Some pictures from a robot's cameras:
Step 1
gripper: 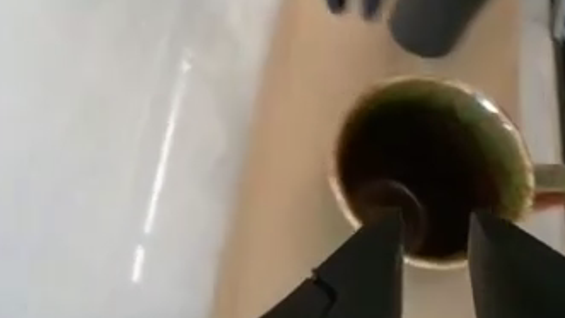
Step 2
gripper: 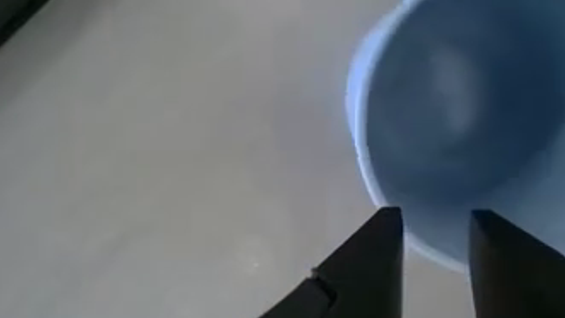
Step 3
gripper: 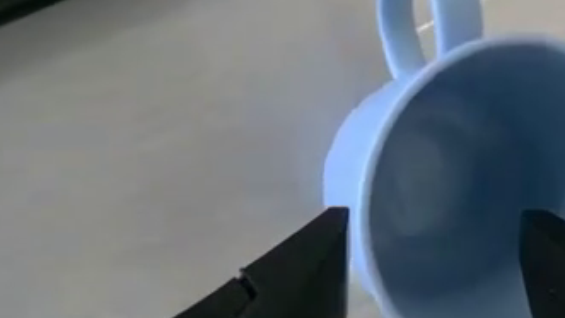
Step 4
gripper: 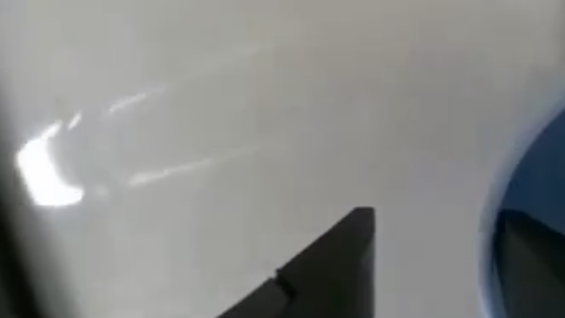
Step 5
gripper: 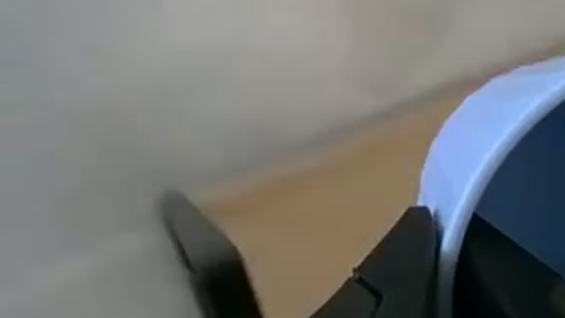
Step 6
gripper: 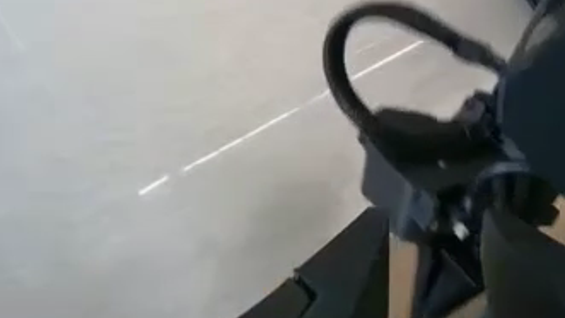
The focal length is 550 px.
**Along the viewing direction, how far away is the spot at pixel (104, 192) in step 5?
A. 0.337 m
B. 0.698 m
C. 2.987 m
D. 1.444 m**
A

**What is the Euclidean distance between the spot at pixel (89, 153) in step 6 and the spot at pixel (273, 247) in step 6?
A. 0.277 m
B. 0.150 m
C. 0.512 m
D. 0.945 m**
B

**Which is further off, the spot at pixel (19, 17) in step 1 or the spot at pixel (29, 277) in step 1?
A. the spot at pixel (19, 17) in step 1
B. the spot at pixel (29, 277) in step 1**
A

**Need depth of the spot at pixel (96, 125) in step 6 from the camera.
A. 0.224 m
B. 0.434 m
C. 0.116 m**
B

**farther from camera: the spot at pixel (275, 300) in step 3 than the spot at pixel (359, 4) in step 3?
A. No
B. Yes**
A

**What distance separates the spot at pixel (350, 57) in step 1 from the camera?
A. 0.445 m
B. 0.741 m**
A

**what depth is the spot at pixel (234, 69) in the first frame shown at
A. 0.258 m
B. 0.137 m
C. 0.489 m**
C

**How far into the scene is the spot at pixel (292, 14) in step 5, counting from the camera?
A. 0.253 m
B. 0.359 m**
B

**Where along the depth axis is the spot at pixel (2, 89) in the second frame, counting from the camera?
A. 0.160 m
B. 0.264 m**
B

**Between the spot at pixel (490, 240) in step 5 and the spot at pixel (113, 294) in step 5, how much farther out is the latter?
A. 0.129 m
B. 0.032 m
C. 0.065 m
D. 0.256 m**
D

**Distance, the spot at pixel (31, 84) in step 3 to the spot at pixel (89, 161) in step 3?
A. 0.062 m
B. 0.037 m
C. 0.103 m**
B

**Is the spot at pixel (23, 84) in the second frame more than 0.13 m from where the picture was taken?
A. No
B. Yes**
B

